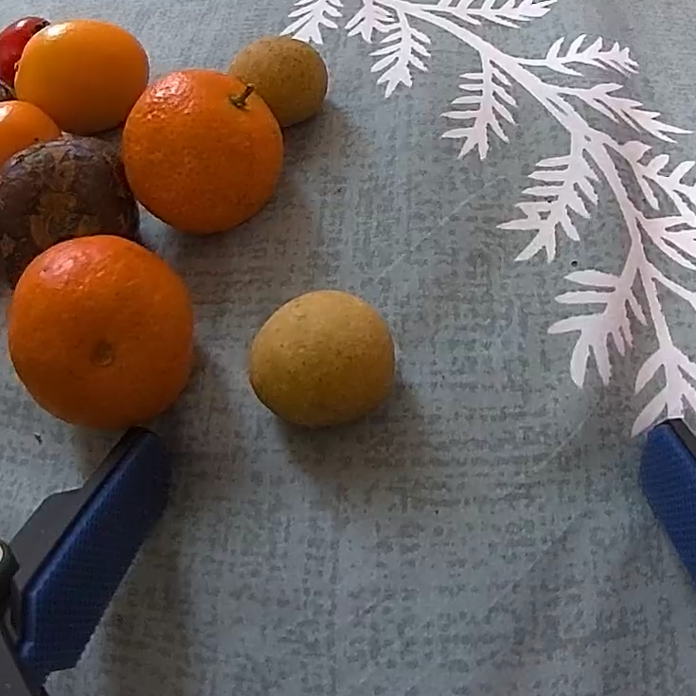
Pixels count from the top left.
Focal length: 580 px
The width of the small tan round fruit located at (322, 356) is 3 centimeters.
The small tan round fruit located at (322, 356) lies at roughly 10 centimeters from the camera.
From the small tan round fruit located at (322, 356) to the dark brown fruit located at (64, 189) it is 8 centimeters.
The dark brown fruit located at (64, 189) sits 12 centimeters from the camera.
